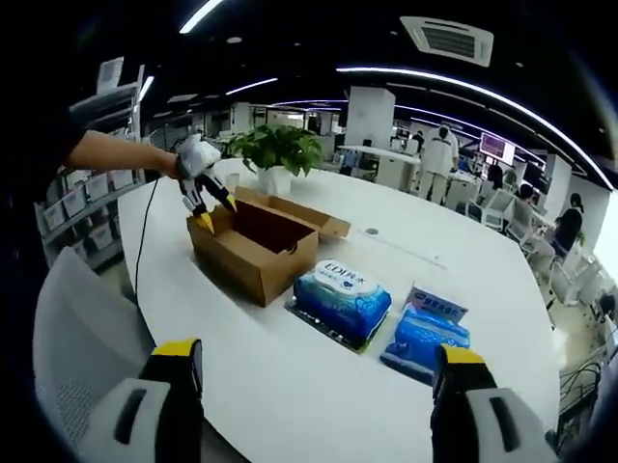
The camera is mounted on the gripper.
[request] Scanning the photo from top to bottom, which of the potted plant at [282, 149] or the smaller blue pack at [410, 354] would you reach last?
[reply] The smaller blue pack.
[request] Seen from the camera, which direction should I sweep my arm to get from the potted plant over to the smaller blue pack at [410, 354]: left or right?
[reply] Right.
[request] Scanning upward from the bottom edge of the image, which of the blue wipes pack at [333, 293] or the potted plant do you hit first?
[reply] The blue wipes pack.
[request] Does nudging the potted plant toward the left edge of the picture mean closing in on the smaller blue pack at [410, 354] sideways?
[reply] No.
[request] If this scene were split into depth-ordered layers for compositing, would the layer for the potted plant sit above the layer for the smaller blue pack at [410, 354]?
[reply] No.
